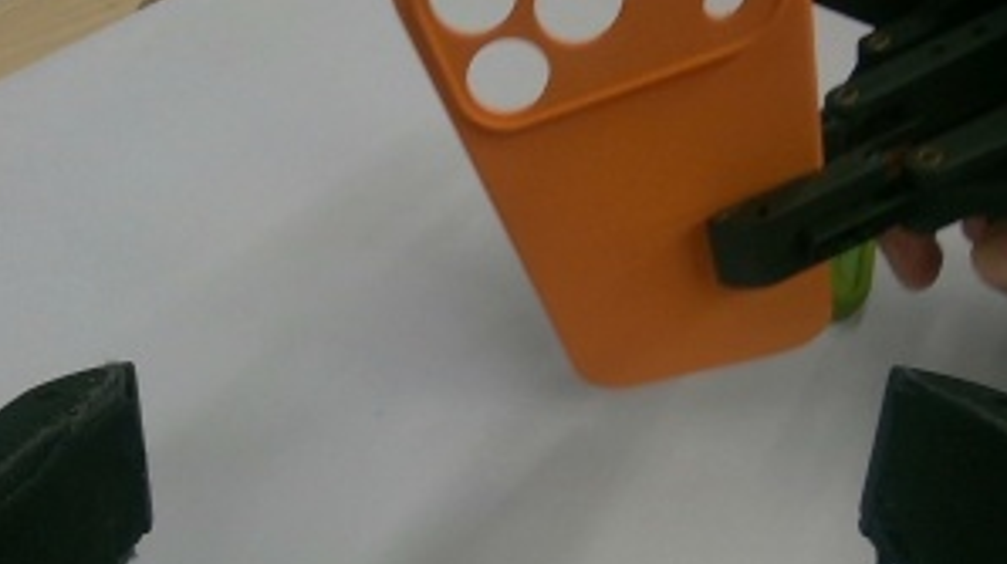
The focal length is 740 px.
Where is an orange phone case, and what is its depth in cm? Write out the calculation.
Position in the image: (657, 123)
Endpoints: (473, 163), (817, 140)
Size in the image = sqrt((817 - 473)^2 + (163 - 140)^2) = 345 px
Physical size ≈ 7.9 cm
Distance from the camera = focal length * physical size / size in the image = 740 * 7.9 / 345 = 16.9 cm
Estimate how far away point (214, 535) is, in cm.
22.5
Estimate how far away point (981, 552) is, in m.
0.07
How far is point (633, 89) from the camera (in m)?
0.16
